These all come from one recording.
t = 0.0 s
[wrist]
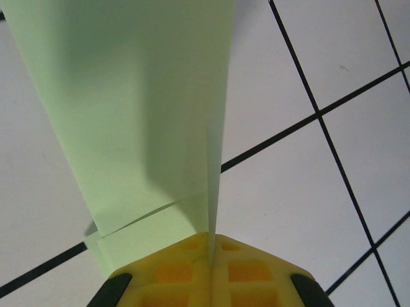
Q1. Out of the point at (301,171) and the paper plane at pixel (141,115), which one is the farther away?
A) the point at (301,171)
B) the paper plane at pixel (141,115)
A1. A)

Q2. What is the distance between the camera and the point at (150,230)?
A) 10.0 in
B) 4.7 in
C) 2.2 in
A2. B)

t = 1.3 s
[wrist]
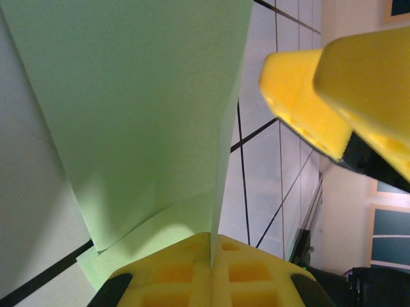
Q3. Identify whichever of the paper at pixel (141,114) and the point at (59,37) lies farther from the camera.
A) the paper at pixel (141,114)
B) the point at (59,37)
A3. A)

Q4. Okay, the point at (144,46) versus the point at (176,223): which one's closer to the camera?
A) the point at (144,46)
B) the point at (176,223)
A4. A)

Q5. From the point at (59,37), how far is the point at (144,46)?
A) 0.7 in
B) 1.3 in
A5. B)

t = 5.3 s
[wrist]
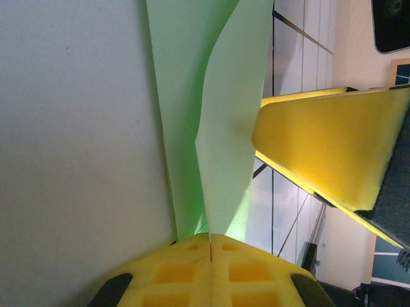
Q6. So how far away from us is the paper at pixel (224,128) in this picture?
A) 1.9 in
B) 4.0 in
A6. B)

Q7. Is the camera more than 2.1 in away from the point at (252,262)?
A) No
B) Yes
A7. B)

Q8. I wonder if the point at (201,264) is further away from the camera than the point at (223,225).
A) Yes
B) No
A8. B)

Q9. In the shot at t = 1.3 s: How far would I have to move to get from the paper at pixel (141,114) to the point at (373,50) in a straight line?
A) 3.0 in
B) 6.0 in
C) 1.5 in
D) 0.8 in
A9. A)

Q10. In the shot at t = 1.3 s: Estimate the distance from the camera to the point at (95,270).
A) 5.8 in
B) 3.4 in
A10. B)

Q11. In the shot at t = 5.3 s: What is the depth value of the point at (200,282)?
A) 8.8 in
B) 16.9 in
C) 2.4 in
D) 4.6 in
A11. C)

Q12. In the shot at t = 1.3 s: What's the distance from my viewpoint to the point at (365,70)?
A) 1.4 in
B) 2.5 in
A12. B)

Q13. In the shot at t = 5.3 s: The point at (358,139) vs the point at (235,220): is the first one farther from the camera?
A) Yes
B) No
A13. B)

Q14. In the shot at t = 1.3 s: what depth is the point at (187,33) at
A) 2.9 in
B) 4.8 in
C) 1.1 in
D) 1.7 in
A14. B)

